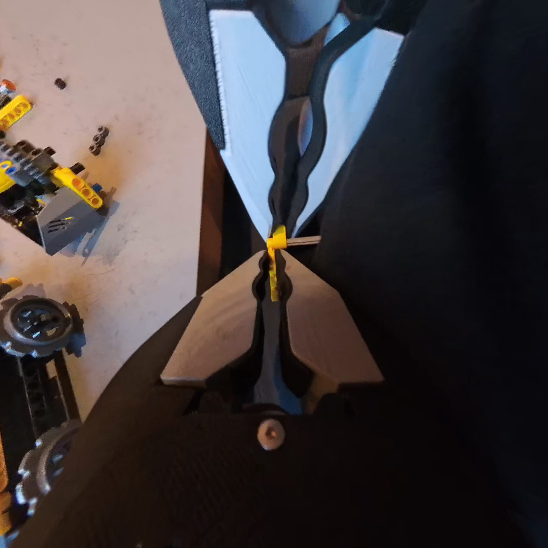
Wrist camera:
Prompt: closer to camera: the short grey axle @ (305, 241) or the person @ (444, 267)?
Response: The person, I think.

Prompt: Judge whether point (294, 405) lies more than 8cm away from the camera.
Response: yes

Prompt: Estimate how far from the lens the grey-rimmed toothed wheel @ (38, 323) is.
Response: 13.8cm, roughly.

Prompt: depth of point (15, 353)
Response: It's 12.5cm away.

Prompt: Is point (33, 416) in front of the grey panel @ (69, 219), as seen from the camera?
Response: yes

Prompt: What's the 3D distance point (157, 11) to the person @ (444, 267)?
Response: Best guess: 28.6cm.

